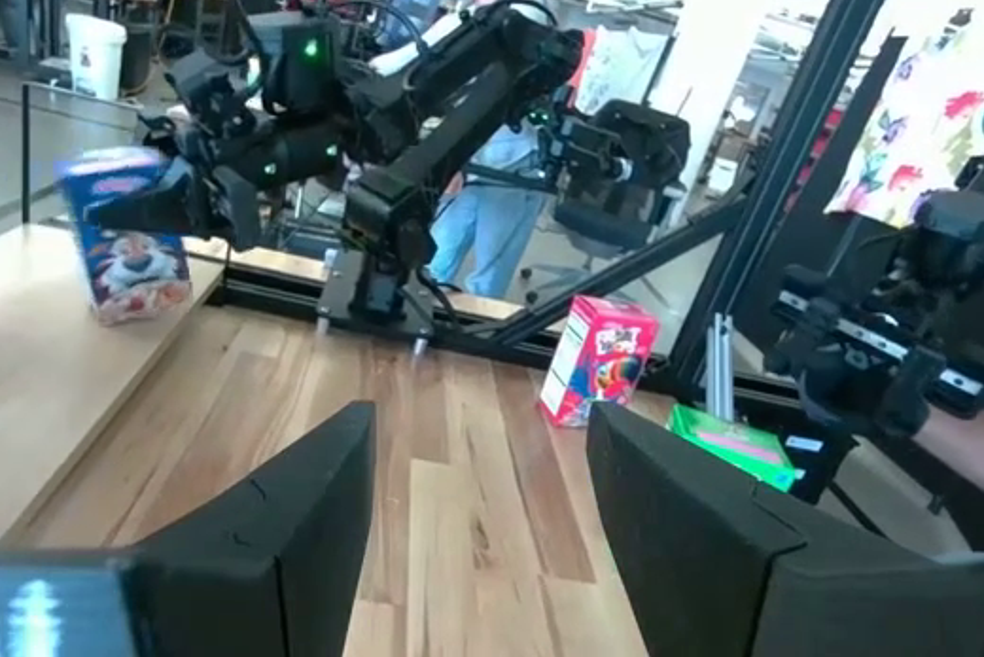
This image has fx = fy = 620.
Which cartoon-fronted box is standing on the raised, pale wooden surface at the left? The one with the tiger
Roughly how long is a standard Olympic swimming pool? 50 metres
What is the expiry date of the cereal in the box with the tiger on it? The photo can't tell me the cereal's expiry date.
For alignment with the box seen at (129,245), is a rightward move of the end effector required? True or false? False.
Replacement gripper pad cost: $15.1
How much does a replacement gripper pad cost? A replacement gripper pad costs $15.1.
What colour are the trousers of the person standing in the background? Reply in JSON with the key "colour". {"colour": "blue"}
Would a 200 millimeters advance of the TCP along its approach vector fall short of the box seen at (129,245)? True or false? True.
